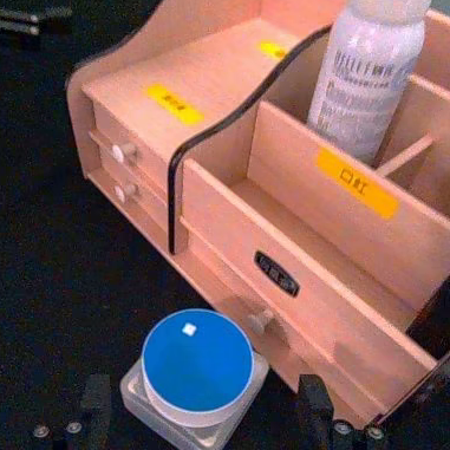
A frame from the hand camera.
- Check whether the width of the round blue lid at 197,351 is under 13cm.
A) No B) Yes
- B
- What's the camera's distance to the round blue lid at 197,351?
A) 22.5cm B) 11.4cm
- A
